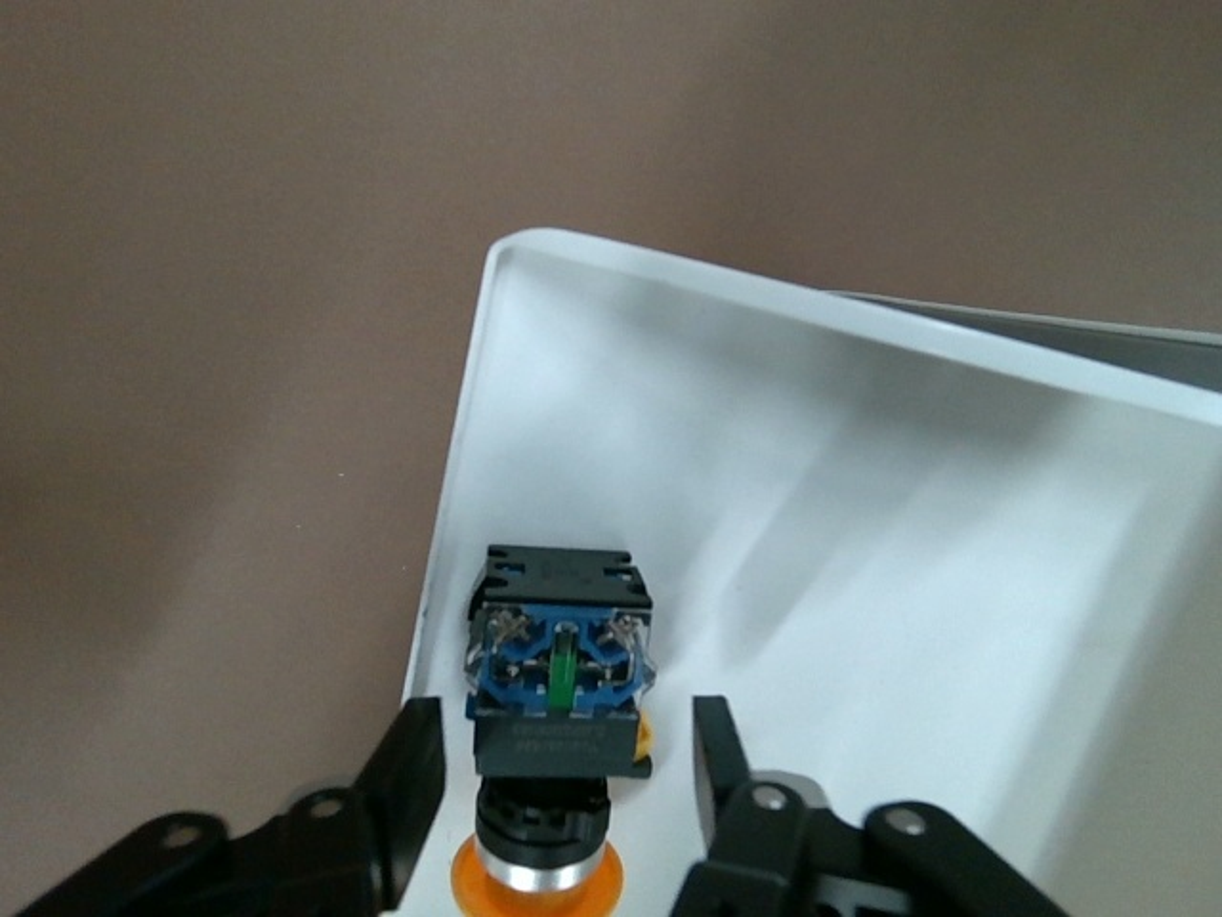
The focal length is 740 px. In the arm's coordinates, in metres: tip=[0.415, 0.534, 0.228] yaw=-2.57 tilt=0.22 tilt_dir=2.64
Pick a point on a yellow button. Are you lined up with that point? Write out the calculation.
Yellow button: pixel (558, 686)
Spot straight below the gripper: (566, 730)
Error right in the picture ~ -0.002 m
Error up in the picture ~ 0.019 m
Picture right, in the arm's axes = (cos(yaw), sin(yaw)) = (cos(-2.57), sin(-2.57)) = (-0.841, -0.541)
Picture up, in the arm's axes = (-sin(yaw), cos(yaw)) = (0.541, -0.841)
Move = error right * picture right + error up * picture up = -0.002 * (-0.841, -0.541) + 0.019 * (0.541, -0.841) = (0.012, -0.015) m
Target = tip + move = (0.415, 0.534) + (0.012, -0.015) = (0.427, 0.519) m
Distance to move = sqrt(0.012**2 + (-0.015)**2) = 0.019 m
Lined up (within 0.02 m)? 0.019 < 0.02, so yes
